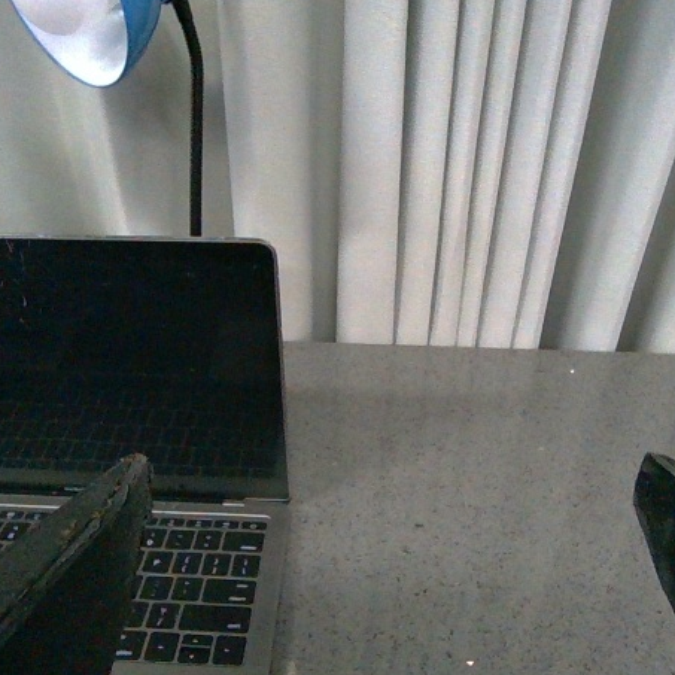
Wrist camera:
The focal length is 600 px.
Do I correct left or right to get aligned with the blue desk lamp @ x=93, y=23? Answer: left
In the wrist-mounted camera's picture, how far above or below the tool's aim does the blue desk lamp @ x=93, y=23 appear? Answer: up by 5.7 cm
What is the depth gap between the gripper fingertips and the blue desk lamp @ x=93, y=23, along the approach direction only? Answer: 33.8 cm
